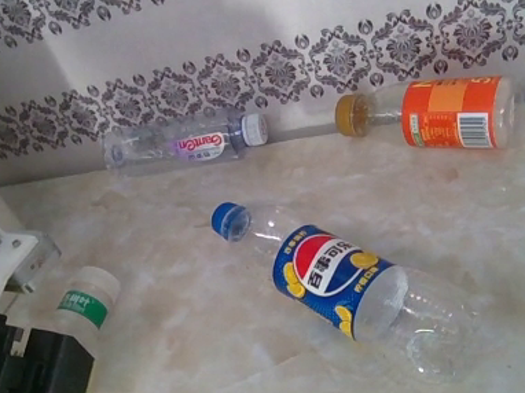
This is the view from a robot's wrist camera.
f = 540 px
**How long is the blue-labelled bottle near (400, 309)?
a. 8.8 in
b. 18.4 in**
a

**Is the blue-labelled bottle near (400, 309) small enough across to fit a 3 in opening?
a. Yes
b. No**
a

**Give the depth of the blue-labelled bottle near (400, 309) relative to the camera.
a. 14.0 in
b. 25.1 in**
a

